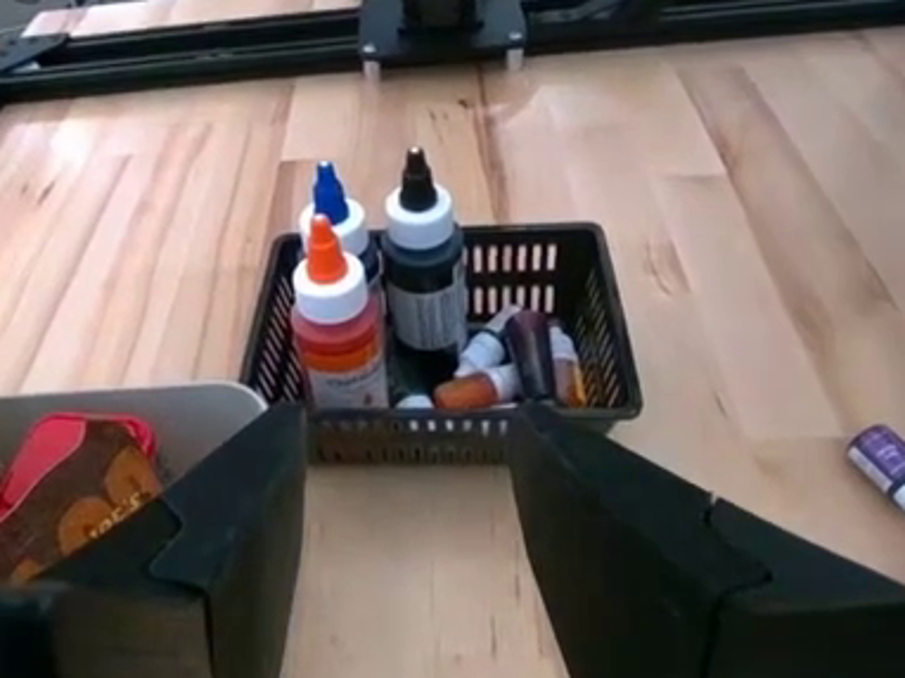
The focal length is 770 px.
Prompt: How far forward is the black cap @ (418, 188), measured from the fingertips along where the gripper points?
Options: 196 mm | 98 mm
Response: 196 mm

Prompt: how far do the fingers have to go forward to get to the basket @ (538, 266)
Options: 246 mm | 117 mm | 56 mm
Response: 246 mm

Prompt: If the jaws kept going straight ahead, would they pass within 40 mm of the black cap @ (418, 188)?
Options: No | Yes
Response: Yes

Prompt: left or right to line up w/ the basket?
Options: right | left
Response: right

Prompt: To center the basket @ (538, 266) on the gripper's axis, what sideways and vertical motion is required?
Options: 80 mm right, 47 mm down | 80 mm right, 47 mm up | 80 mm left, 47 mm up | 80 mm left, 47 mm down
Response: 80 mm right, 47 mm down

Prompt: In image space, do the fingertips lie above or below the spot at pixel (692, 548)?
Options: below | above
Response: above

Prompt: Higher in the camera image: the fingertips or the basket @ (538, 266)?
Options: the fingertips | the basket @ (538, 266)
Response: the basket @ (538, 266)

